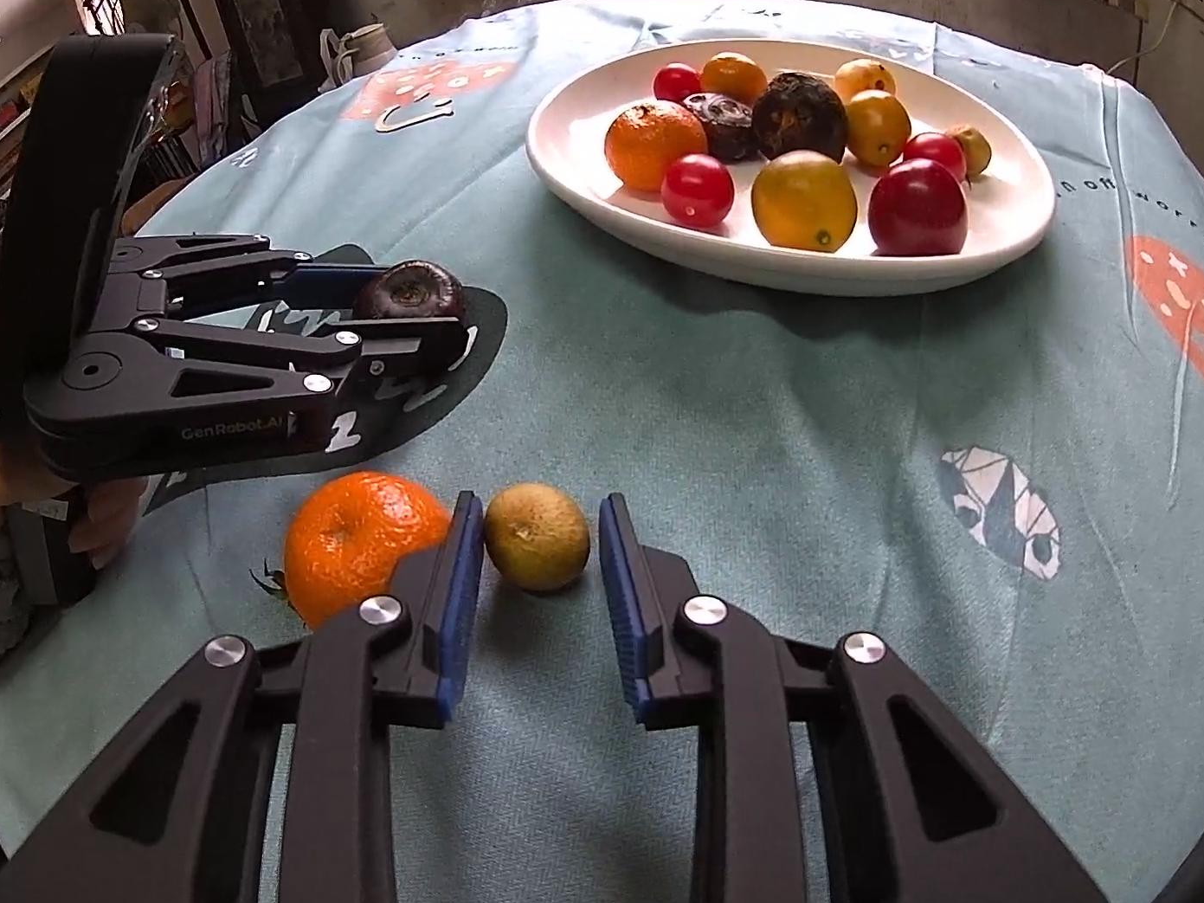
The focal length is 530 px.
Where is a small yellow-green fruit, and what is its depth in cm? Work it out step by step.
Location: (537, 536)
Edge pixels: (537, 483), (537, 594)
Span in pixels = 594 - 483 = 111 px
True span ≈ 2.6 cm
Depth = focal length * true span / span in pixels = 530 * 2.6 / 111 = 12.4 cm
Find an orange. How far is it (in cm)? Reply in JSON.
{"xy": [362, 544], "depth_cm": 10.4}
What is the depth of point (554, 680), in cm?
10.7
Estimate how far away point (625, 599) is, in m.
0.084
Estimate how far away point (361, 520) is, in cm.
10.8
